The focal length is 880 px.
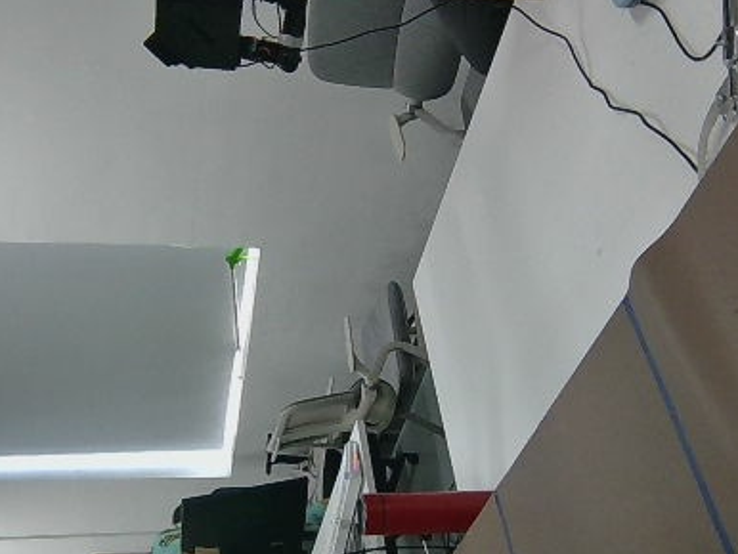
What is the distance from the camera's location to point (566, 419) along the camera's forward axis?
96.6 centimetres

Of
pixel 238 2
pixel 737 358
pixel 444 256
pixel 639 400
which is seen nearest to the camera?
pixel 737 358

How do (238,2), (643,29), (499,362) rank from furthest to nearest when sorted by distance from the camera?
(499,362)
(238,2)
(643,29)

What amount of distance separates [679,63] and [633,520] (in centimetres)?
48.4

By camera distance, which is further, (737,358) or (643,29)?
(643,29)

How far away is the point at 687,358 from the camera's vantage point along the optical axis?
758 millimetres

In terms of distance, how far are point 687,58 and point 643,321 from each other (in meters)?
0.311

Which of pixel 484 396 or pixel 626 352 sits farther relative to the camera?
pixel 484 396

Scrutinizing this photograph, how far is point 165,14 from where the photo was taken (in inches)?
48.55

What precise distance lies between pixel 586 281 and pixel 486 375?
14.24 inches

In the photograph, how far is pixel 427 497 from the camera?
136.6 cm

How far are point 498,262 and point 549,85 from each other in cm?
30.2

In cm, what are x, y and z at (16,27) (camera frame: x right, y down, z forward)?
(-106.0, -74.9, 265.7)

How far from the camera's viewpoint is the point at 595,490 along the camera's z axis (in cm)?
90.0

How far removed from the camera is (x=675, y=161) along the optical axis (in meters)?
0.972

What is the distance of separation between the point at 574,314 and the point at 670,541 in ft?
1.477

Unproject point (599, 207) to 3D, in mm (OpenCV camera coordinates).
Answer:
(289, -87, 1130)

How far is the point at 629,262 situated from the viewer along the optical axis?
3.463 ft

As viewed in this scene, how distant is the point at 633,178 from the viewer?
3.453ft

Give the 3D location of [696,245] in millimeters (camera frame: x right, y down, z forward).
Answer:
(272, -26, 749)

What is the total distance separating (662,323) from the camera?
31.28 inches

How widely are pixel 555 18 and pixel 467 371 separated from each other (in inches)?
23.77

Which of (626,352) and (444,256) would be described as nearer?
(626,352)
